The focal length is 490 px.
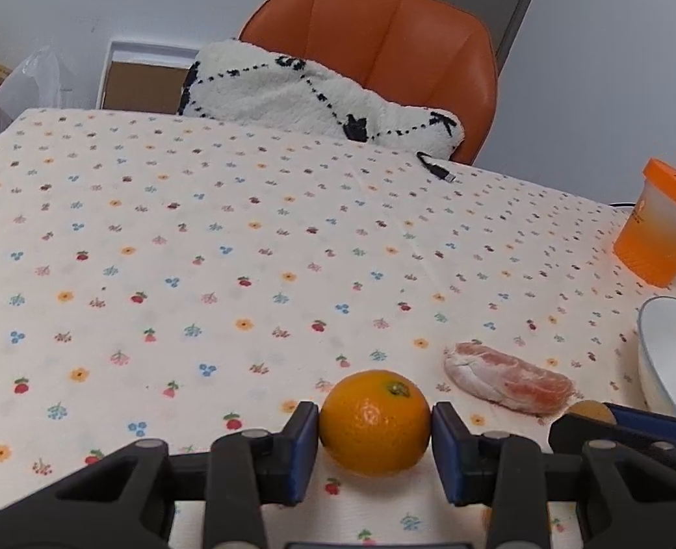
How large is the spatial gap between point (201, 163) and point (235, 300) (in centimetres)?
15.0

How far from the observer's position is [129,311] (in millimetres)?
209

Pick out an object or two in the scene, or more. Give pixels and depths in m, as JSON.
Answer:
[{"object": "round orange", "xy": [374, 422], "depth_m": 0.141}, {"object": "flowered tablecloth", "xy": [155, 268], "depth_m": 0.238}]

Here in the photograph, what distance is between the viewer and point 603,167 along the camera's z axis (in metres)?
1.183

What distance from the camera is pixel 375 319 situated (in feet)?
0.830

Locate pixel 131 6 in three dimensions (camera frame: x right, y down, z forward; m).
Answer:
(-0.679, -0.863, 1.285)

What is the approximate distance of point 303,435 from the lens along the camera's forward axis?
122 mm

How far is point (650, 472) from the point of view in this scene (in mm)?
74

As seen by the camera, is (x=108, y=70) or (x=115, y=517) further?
(x=108, y=70)

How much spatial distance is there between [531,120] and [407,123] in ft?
3.072

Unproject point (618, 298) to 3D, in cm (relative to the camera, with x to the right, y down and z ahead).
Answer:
(23.5, 1.8, 35.8)

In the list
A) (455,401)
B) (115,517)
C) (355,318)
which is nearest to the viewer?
(115,517)

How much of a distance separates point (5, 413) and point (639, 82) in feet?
4.669

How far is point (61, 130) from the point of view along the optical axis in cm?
33.0

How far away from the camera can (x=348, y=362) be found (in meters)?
0.223

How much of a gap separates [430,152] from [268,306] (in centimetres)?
59.9

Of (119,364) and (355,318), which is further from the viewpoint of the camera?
(355,318)

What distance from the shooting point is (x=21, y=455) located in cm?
13.8
